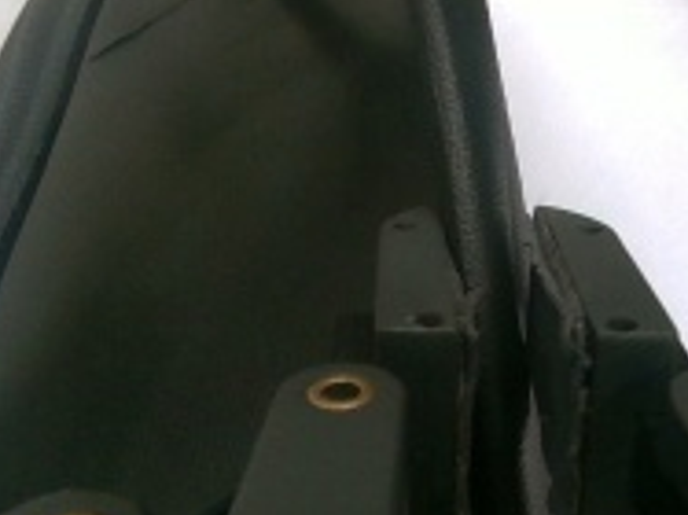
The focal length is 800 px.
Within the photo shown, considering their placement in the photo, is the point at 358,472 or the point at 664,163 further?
the point at 664,163

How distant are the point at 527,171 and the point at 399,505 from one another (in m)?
0.160

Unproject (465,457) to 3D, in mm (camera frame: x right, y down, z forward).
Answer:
(13, 22, 85)

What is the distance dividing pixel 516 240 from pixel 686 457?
4.2 centimetres

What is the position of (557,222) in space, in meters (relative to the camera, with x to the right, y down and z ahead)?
(0.028, -0.005, 0.103)

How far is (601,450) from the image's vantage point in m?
0.080

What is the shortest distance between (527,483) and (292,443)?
35 mm

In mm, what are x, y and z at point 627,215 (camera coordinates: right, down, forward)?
(74, -11, 200)

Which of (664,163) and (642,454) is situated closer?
(642,454)

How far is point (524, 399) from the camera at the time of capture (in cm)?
9.5

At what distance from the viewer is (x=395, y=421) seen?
72 millimetres

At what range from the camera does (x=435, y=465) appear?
0.271 ft

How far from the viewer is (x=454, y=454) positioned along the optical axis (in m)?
0.083

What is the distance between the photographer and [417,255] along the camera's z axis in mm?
97

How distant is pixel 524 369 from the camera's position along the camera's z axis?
9.7 cm

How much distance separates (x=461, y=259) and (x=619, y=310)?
2.3cm

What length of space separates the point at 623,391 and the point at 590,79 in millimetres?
169

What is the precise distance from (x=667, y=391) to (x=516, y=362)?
26mm

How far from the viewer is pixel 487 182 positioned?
10.2 centimetres

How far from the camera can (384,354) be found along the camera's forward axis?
8.2cm
